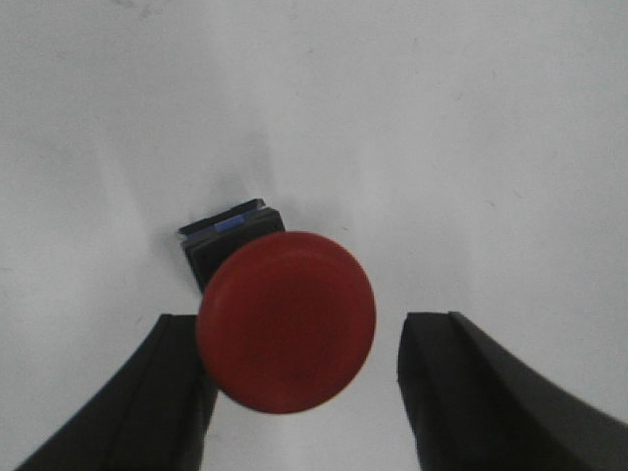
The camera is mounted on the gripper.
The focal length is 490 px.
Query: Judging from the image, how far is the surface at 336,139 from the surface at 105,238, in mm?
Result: 88
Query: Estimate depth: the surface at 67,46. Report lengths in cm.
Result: 15.4
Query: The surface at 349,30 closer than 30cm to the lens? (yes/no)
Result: yes
